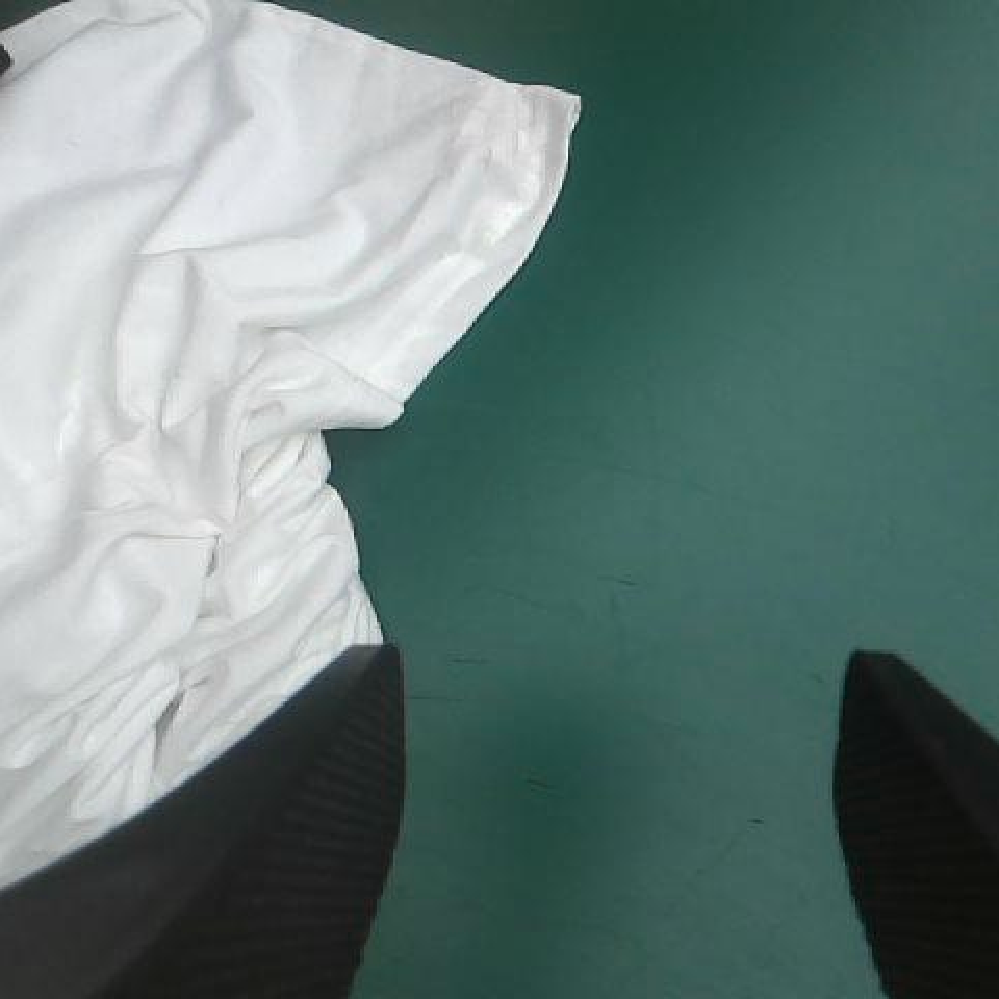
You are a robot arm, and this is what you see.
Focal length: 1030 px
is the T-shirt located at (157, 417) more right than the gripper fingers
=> No.
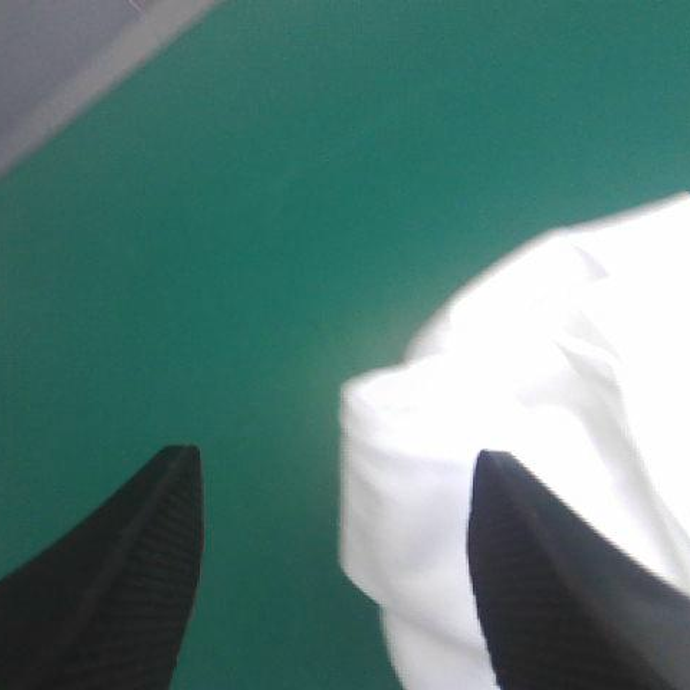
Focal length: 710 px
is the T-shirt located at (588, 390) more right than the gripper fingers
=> Yes.
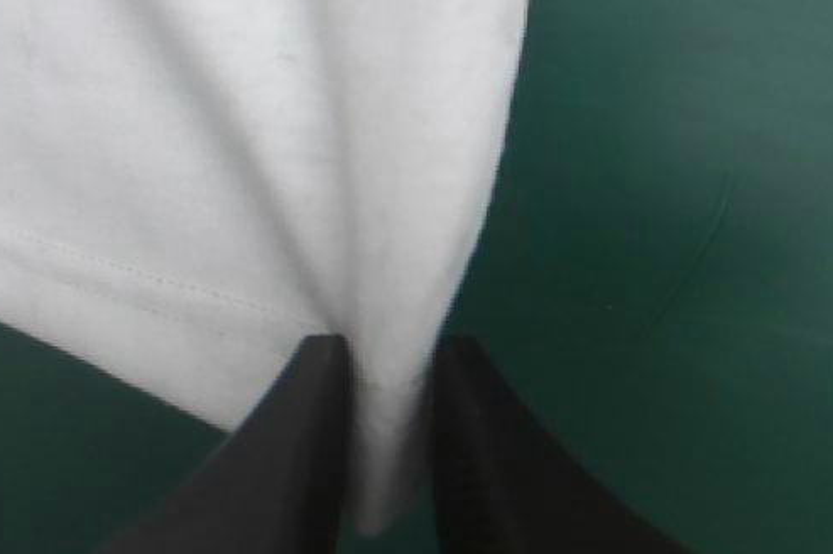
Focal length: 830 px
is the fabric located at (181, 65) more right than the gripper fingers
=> No.
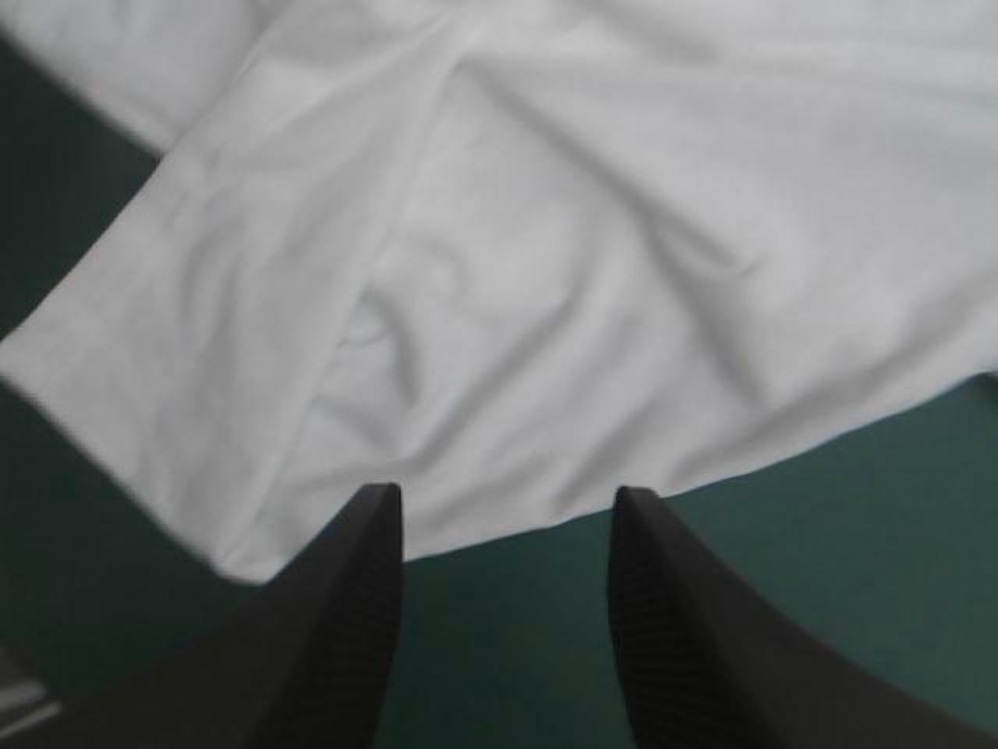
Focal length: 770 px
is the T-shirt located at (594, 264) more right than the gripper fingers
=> Yes.
